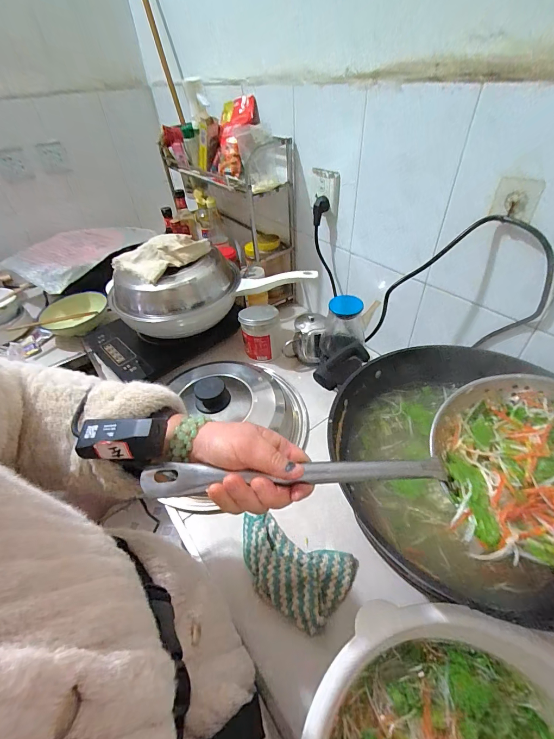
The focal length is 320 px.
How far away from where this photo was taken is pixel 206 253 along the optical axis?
0.815 meters

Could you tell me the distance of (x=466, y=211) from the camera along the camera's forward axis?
20.67 inches

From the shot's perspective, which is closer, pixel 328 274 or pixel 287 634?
pixel 287 634

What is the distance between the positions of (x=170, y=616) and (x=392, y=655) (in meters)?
0.259

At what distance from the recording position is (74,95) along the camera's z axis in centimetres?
102.6

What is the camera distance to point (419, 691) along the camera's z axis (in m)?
0.338

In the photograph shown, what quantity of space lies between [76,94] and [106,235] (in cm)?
41.3

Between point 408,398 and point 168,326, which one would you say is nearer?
point 408,398

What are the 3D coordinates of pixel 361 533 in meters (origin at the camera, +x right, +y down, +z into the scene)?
(0.138, 0.269, 0.530)

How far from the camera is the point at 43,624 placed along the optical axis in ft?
0.498

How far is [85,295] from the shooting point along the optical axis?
1.032 metres

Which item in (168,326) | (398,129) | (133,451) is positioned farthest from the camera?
(168,326)

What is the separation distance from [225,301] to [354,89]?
47.5 centimetres

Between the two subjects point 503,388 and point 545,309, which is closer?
point 503,388

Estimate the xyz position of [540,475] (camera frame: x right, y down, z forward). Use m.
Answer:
(0.261, 0.105, 0.321)

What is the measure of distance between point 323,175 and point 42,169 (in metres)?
1.053

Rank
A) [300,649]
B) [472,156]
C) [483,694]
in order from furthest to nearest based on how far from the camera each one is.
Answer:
[472,156], [300,649], [483,694]

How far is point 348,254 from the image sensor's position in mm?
768

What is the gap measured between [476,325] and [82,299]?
1.088 m

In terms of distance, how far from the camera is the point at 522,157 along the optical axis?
0.433 metres

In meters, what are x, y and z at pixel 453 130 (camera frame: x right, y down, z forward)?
(0.266, -0.361, 0.487)

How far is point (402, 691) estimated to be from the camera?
0.340 meters

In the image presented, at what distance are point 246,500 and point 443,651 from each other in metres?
0.306
